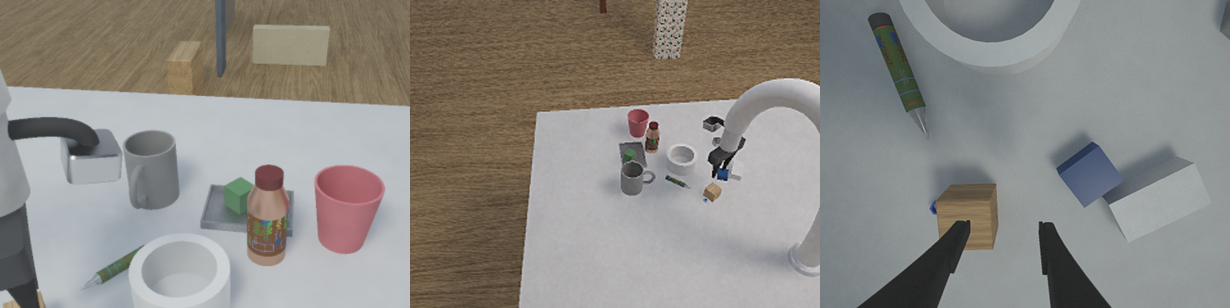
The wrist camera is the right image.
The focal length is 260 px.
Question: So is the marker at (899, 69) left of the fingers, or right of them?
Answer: Left.

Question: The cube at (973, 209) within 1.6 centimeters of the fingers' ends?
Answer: No.

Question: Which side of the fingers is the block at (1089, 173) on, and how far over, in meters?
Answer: 0.056 meters right.

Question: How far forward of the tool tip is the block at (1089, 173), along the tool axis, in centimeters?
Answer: 4.8 centimeters.

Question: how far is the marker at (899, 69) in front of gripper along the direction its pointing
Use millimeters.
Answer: 56 millimeters.

